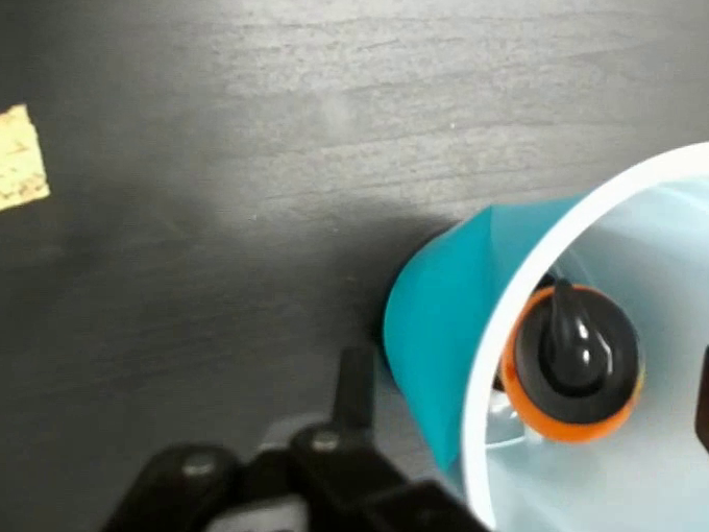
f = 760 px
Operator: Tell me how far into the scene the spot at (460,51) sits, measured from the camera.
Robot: 9.2 inches.
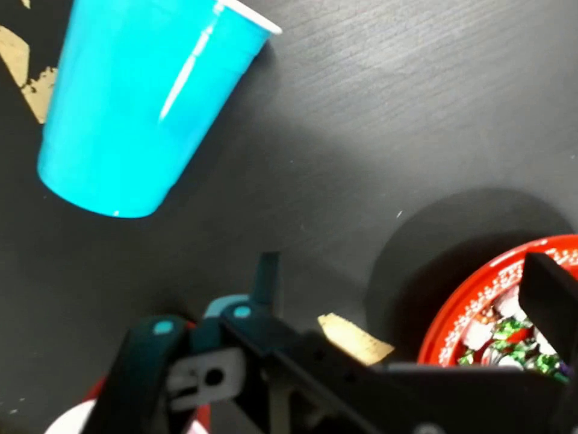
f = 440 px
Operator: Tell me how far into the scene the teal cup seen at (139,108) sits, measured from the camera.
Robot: 8.2 inches.
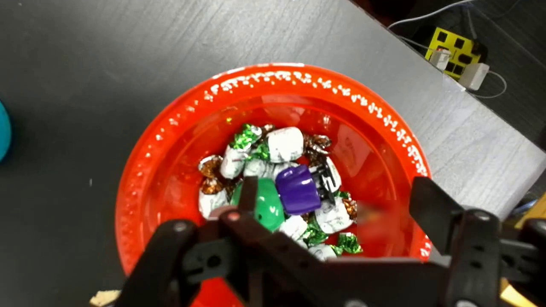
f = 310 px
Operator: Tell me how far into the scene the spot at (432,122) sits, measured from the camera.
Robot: 8.6 inches.
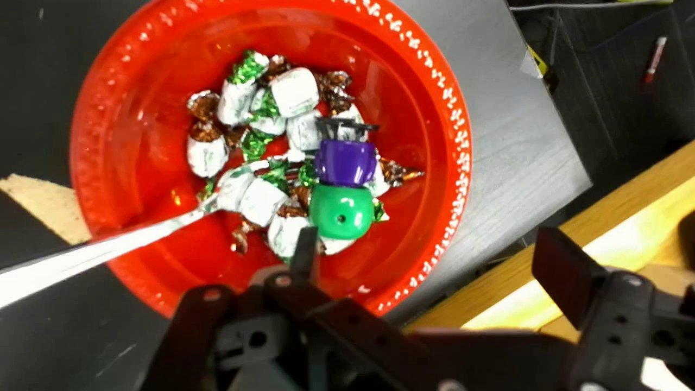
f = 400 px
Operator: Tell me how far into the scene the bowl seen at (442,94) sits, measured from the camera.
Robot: 6.9 inches.
